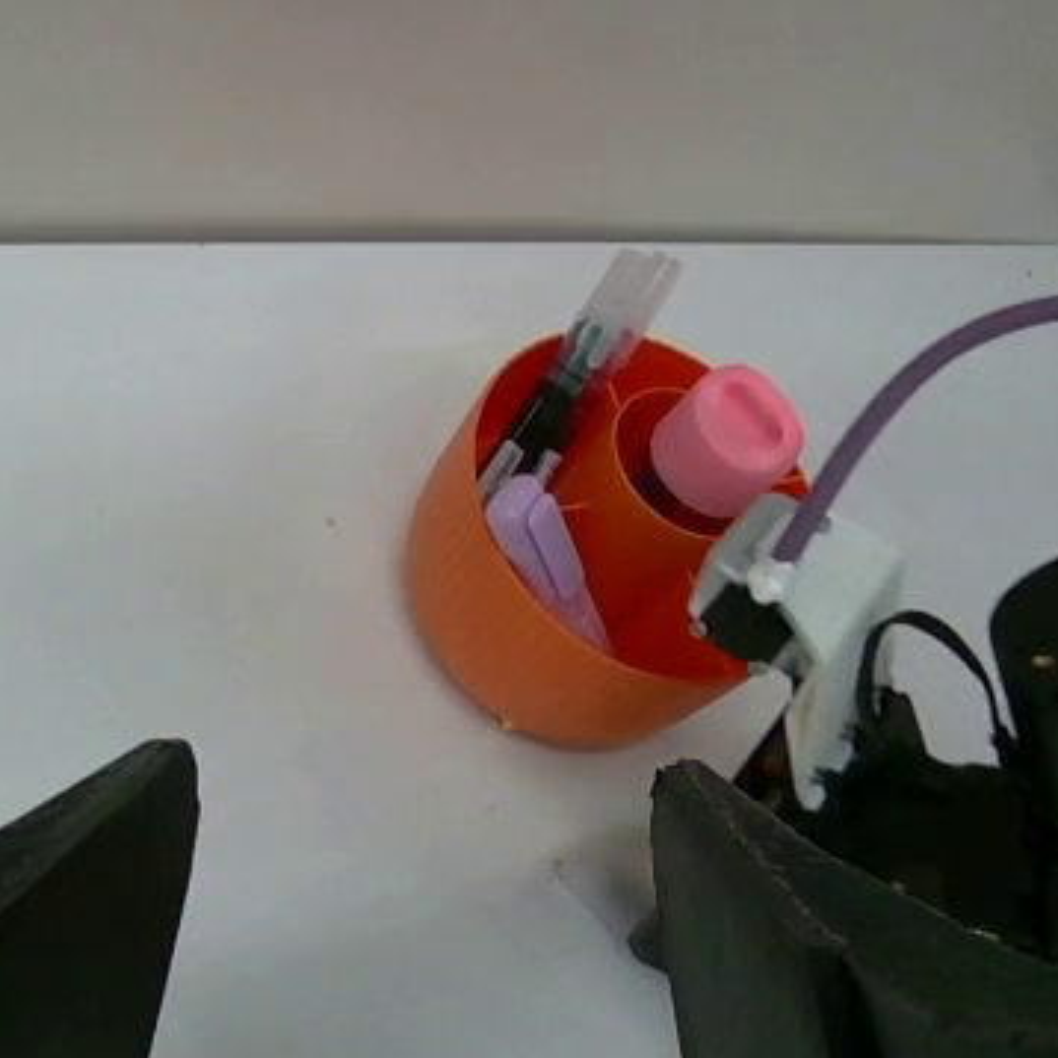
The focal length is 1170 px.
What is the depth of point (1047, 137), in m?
0.661
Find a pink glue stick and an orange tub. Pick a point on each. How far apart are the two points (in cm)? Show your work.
Pink glue stick: at (725, 435), depth ≈ 37.1 cm
Orange tub: at (545, 628), depth ≈ 39.4 cm
Gap across the image ≈ 8.3 cm
Depth gap = 39.4 − 37.1 = 2.3 cm
Distance = √(gap across the image² + depth gap²) = √(8.3² + 2.3²) = 8.6 cm
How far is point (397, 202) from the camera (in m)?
0.543
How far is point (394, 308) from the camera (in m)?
0.542
